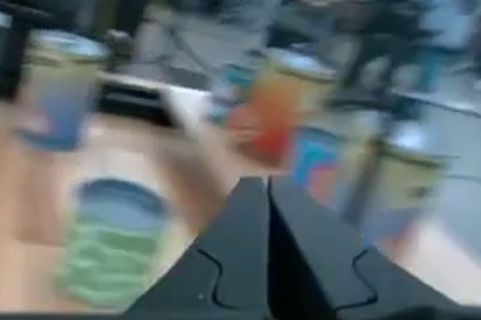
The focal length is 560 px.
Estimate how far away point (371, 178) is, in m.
0.35
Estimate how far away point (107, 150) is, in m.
0.58
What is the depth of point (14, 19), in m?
0.62
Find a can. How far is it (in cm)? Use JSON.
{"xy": [66, 55], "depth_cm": 50.8}
